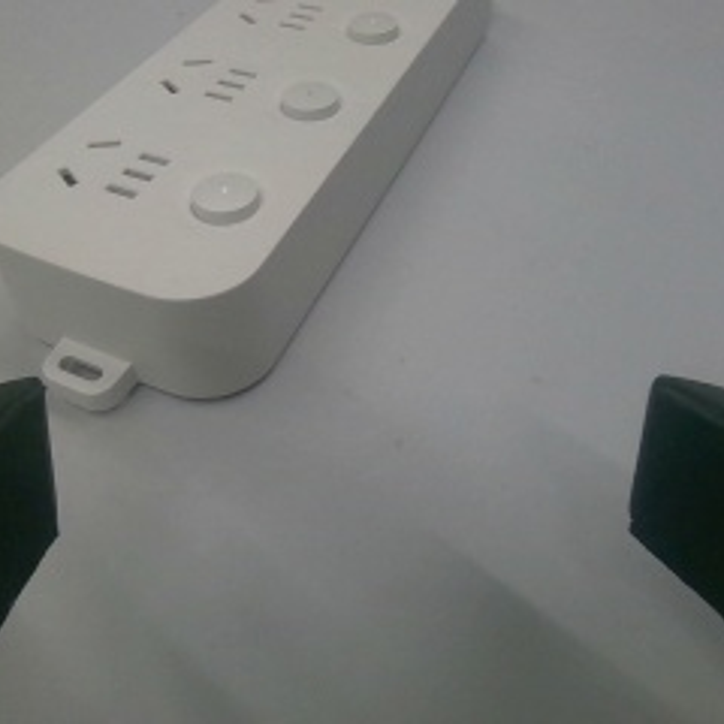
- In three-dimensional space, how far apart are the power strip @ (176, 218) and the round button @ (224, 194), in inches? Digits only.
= 0.4
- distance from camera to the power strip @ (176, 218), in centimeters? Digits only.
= 13.5
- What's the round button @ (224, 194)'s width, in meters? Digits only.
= 0.014
